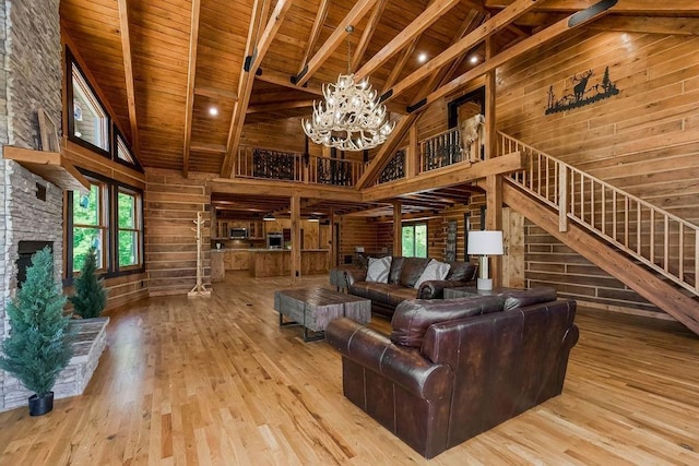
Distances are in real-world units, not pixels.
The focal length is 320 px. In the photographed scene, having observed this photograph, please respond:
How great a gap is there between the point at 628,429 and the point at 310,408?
83.1 inches

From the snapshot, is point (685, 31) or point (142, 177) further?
point (142, 177)

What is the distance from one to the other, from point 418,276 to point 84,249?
17.5ft

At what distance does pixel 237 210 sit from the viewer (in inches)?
470

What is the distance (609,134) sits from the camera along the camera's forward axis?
5258 millimetres

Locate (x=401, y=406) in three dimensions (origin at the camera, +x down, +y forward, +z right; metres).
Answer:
(1.04, 1.91, 0.31)

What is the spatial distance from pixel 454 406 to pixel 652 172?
17.3 feet

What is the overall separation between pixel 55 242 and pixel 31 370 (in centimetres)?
162

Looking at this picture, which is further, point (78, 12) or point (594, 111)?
point (594, 111)

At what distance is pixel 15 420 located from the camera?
2.21m

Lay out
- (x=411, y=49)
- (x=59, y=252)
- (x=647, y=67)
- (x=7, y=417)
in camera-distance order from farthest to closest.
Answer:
(x=411, y=49) > (x=647, y=67) > (x=59, y=252) > (x=7, y=417)

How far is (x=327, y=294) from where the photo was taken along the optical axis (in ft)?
14.1

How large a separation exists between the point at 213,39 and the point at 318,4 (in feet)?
6.04

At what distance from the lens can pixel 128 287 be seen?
6.19m

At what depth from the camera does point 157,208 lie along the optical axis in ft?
22.9

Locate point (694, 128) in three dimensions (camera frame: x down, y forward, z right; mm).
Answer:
(-1446, 4395, 4752)

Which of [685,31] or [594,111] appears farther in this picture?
[594,111]

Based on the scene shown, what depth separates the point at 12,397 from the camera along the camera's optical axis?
2369 millimetres

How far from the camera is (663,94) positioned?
4680 mm

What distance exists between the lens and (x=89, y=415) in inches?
89.1

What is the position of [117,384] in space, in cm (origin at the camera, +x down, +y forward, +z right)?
(130, 273, -199)

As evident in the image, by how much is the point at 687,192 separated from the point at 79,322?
7.97 m

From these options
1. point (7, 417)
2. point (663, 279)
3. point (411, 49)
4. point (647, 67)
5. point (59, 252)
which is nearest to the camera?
point (7, 417)
